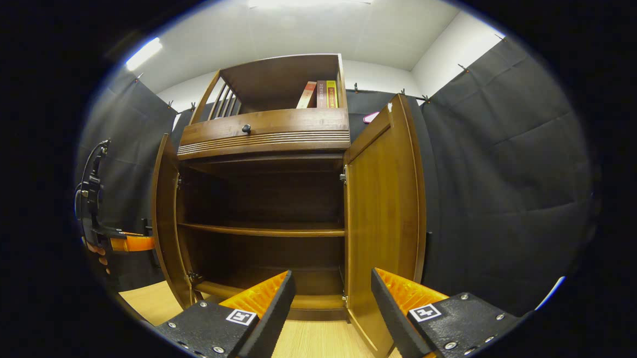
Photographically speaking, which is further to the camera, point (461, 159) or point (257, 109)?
point (257, 109)

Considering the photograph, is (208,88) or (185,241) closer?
(185,241)

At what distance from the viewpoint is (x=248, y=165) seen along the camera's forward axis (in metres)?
0.530

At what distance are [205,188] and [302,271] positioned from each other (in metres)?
0.589

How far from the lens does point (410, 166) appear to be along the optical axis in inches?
6.38

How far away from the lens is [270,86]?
0.795 meters

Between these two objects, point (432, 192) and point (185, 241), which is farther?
point (432, 192)

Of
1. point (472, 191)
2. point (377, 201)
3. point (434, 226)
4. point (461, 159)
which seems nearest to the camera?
point (377, 201)

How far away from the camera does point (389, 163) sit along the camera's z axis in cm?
21.2

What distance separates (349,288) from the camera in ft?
1.216

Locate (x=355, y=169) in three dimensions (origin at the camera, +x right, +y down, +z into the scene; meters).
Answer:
(0.080, -0.023, 0.368)

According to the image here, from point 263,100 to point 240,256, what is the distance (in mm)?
993

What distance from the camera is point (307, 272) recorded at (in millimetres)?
686

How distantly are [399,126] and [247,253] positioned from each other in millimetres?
863

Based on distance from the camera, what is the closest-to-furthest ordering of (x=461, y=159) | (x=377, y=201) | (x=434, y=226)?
(x=377, y=201), (x=461, y=159), (x=434, y=226)

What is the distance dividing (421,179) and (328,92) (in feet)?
2.199

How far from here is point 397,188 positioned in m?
0.190

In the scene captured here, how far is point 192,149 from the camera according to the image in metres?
0.444

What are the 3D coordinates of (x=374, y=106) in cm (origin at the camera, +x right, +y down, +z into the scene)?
(37.4, -57.1, 106.0)

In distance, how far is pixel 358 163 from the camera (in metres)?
0.349

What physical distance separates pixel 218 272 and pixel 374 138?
0.810m

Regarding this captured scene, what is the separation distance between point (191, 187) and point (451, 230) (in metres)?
1.252

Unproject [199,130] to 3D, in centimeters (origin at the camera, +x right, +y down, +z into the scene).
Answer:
(-39.4, -18.8, 45.9)
